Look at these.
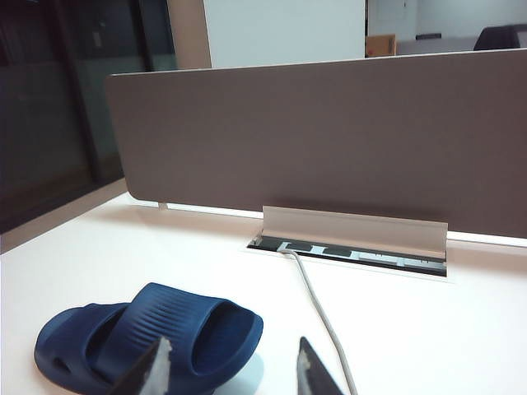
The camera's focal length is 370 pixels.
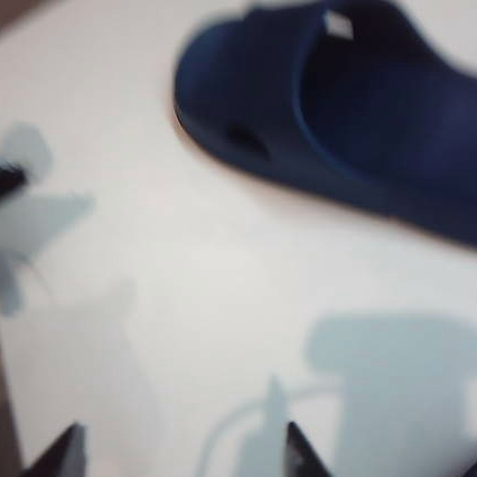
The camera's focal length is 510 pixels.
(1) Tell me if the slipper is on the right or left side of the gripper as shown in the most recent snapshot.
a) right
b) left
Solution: a
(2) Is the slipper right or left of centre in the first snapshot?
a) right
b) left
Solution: b
